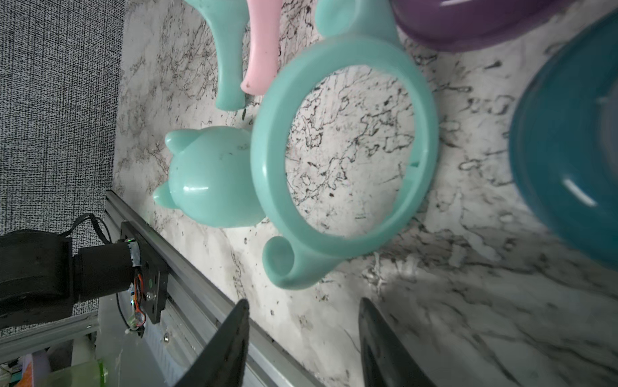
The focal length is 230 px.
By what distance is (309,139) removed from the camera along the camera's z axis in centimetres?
13.4

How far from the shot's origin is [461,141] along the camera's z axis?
0.286 ft

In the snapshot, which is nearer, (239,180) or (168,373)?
(239,180)

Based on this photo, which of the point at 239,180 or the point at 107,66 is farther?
the point at 107,66

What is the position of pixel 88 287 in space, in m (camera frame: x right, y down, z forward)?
(-0.266, 0.105, 0.267)

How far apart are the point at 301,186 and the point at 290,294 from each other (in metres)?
0.063

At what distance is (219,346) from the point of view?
7.0cm

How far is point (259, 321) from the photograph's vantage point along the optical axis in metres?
0.159

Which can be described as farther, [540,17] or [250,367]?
[250,367]

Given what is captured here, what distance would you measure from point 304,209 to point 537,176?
0.098m

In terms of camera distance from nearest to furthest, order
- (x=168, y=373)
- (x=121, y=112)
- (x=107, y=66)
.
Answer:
(x=168, y=373) → (x=121, y=112) → (x=107, y=66)

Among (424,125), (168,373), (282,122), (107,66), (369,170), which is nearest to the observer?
(282,122)

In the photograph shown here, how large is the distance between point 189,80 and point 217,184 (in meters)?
0.179

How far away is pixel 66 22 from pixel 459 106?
724mm

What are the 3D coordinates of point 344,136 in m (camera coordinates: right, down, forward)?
(0.019, -0.028, 0.119)

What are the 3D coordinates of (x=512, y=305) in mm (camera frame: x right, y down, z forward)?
(68, 35, 78)

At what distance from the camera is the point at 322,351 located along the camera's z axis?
125 mm

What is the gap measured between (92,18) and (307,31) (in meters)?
0.631

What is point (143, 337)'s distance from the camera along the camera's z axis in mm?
312

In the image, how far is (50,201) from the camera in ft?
1.523

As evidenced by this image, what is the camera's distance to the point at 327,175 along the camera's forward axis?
0.126m

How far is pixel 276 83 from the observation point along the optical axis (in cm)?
6.3

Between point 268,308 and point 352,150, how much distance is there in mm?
113
